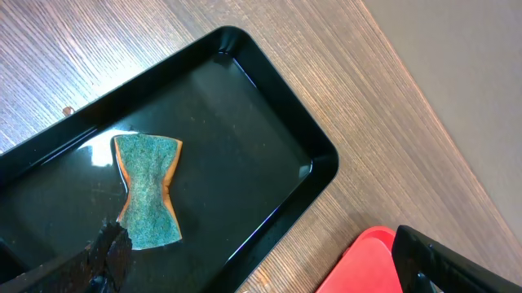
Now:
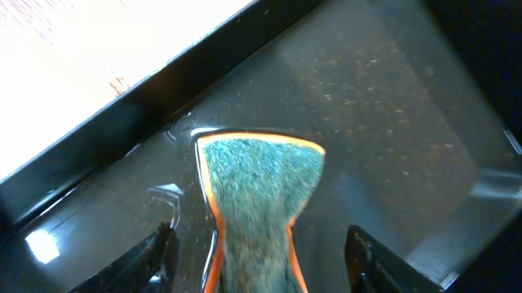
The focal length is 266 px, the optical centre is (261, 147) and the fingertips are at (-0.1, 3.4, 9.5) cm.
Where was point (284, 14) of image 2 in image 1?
[162, 77]
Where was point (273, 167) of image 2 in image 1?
[152, 147]
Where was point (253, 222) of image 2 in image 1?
[140, 171]
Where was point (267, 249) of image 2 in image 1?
[147, 184]
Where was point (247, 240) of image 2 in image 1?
[137, 180]
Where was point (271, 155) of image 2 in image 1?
[151, 141]
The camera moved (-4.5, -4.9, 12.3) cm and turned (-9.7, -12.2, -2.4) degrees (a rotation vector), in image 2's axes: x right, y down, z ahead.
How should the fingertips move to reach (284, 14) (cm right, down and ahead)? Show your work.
Match in image 1: (162, 77)
Lens distortion: small
Without the rotation = (162, 77) rotated by (9.7, 12.2, 2.4) degrees = (223, 28)
Shift in x = 223 − 284 = -61 px
Pixels from centre = 223 − 261 = -38 px
Depth = (focal length × move right − pixels from centre × move ahead) ÷ shift = (266 × (-4.5) − (-38) × 12.3) ÷ (-61) = (-1197 − (-467.4)) ÷ (-61) = -729.6 ÷ (-61) = 12.0 cm
Right of the camera = (x − centre x) × depth ÷ focal length = (284 − 261) × 12.0 ÷ 266 = 1.0 cm
Down from the camera = (y − centre y) × depth ÷ focal length = (14 − 147) × 12.0 ÷ 266 = -6.0 cm
From the fingertips = (right, down, depth) − fingertips = (1.0, -6.0, 12.0) − (-0.1, 3.4, 9.5) = (1.1, -9.4, 2.5) cm
Would the fingertips close on that exact spot? no
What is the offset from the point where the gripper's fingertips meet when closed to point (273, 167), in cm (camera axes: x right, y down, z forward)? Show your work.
Match in image 1: (152, 147)
Lens distortion: small
Without the rotation = (152, 147) rotated by (9.7, 12.2, 2.4) degrees = (214, 100)
Shift in y = 100 − 167 = -67 px
Pixels from centre = 100 − 147 = -47 px
Depth = (focal length × move down − pixels from centre × move ahead) ÷ shift = (266 × (-4.9) − (-47) × 12.3) ÷ (-67) = (-1303.4 − (-578.1)) ÷ (-67) = -725.3 ÷ (-67) = 10.8 cm
Right of the camera = (x − centre x) × depth ÷ focal length = (273 − 261) × 10.8 ÷ 266 = 0.5 cm
Down from the camera = (y − centre y) × depth ÷ focal length = (167 − 147) × 10.8 ÷ 266 = 0.8 cm
From the fingertips = (right, down, depth) − fingertips = (0.5, 0.8, 10.8) − (-0.1, 3.4, 9.5) = (0.6, -2.6, 1.3) cm
Would the fingertips close on that exact spot? no
